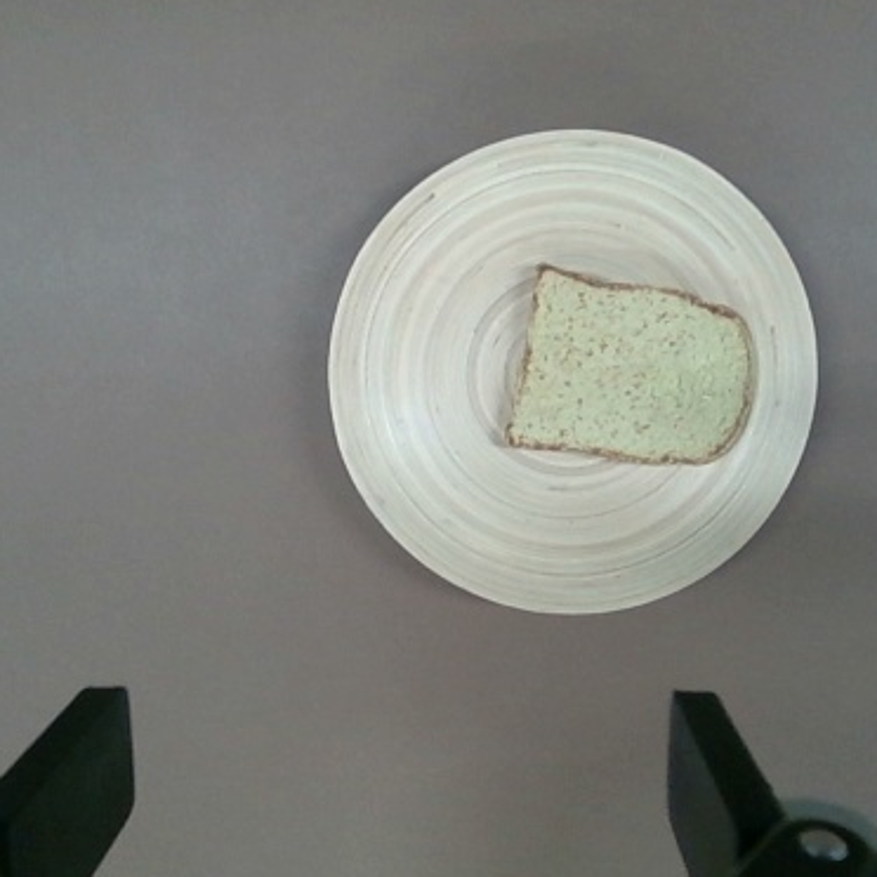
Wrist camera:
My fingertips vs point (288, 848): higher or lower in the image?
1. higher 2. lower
1.

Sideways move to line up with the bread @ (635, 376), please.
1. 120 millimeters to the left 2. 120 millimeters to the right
2.

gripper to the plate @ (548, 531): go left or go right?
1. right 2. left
1.

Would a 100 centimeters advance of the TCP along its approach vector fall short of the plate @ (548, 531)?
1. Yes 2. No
2.

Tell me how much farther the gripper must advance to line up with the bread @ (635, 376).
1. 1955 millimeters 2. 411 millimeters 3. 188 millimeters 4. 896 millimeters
2.

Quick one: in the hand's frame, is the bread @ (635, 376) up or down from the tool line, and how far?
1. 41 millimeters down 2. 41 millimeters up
2.

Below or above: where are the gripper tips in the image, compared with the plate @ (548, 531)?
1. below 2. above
1.

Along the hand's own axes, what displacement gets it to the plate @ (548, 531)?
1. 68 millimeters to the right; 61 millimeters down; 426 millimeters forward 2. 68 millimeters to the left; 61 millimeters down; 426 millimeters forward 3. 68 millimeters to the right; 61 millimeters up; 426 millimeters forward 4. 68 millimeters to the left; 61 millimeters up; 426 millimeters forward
1.

